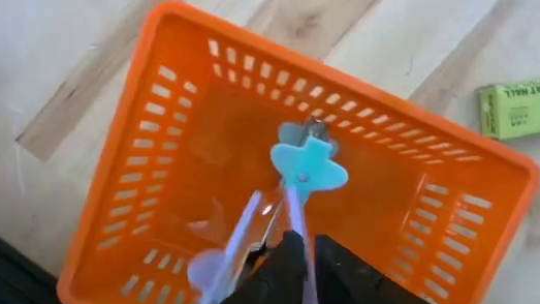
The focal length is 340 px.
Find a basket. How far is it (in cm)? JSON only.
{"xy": [425, 211], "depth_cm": 19.7}
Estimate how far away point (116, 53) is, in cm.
18.8
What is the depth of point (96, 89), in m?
0.190
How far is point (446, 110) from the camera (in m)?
0.225
